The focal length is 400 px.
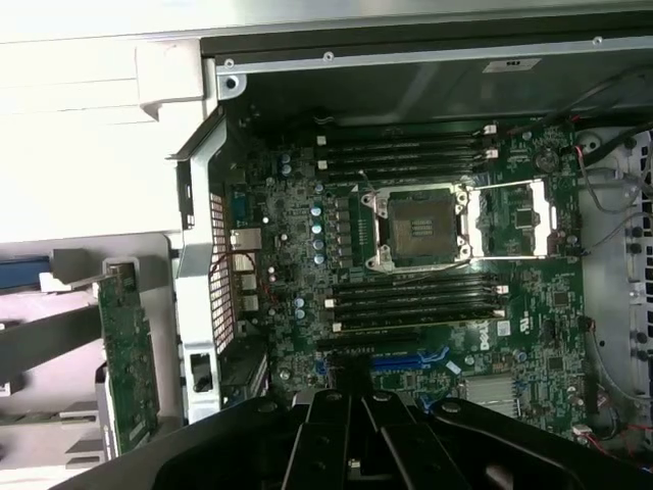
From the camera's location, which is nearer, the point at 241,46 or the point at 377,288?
the point at 241,46

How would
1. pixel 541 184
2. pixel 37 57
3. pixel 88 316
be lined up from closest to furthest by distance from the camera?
pixel 541 184, pixel 88 316, pixel 37 57

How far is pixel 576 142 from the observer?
0.37m

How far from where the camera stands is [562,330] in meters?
0.36

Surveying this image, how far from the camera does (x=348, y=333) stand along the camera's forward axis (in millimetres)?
351

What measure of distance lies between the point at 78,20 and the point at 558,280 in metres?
0.49

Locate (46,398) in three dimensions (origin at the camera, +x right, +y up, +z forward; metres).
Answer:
(-0.256, -0.137, 0.365)

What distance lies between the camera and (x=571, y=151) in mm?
351

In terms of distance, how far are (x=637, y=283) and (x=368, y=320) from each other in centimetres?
25.5

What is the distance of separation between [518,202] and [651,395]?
21.0 cm

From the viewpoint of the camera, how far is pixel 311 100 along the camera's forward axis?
0.937 ft

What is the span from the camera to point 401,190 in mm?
350

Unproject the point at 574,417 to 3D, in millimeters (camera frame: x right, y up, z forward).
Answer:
(226, -151, 359)

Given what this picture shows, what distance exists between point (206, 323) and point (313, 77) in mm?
155

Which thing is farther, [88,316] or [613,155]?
[613,155]

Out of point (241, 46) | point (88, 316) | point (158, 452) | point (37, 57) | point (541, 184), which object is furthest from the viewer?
point (37, 57)

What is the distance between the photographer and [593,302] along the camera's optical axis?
37.2 centimetres

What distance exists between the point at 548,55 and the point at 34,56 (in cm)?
42.2

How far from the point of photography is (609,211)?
36.4 cm

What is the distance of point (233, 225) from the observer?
12.88 inches

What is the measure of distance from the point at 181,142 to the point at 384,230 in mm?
196

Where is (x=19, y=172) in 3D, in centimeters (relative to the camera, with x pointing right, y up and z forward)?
(-28.3, 7.2, 36.7)
